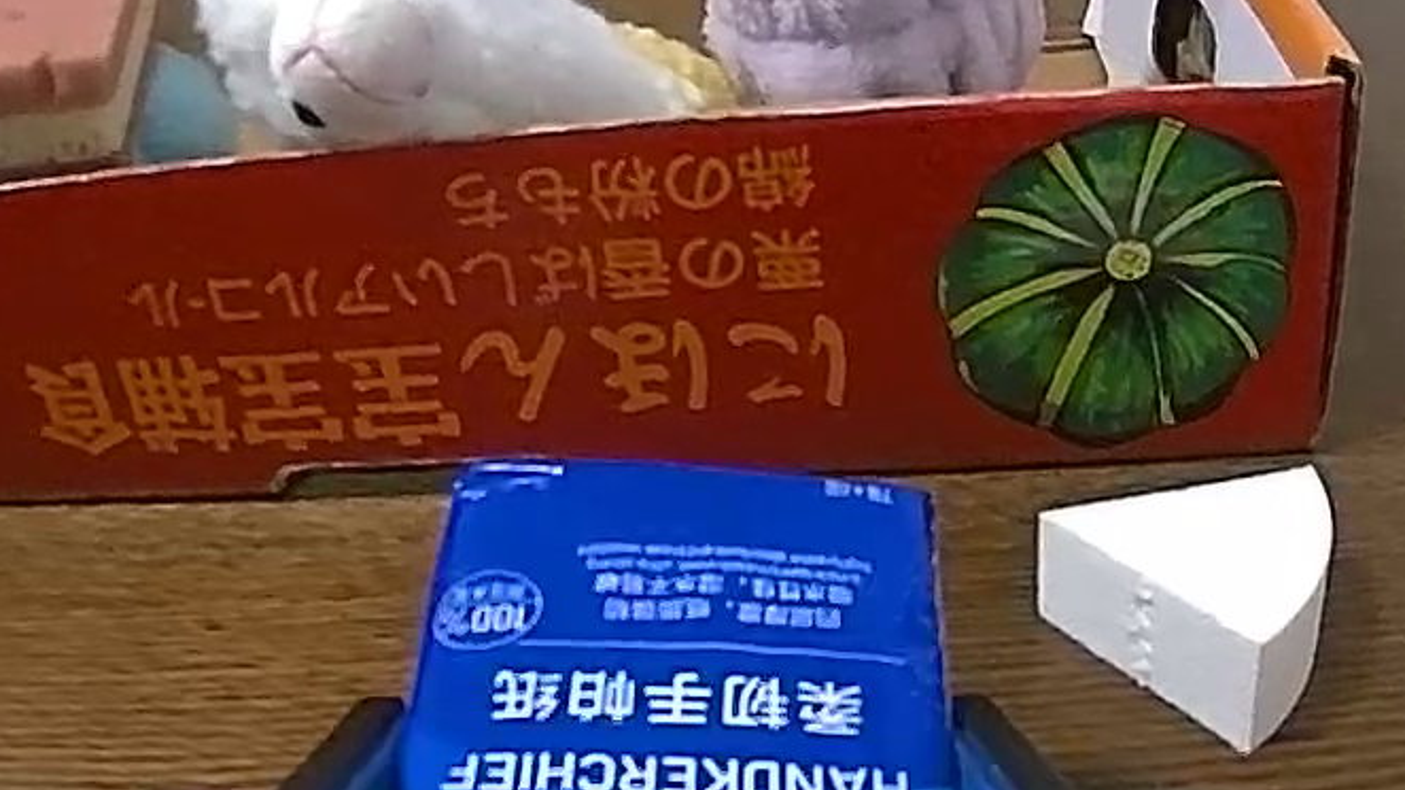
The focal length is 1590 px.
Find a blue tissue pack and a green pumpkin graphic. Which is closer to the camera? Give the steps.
Blue tissue pack: at (686, 742), depth: about 12.9 cm
Green pumpkin graphic: at (1115, 289), depth: about 24.8 cm
Depths: 12.9 < 24.8
Closer: blue tissue pack
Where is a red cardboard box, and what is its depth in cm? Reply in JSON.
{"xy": [463, 359], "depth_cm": 26.8}
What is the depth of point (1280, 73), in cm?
25.7
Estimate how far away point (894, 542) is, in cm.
14.9
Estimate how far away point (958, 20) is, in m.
0.269
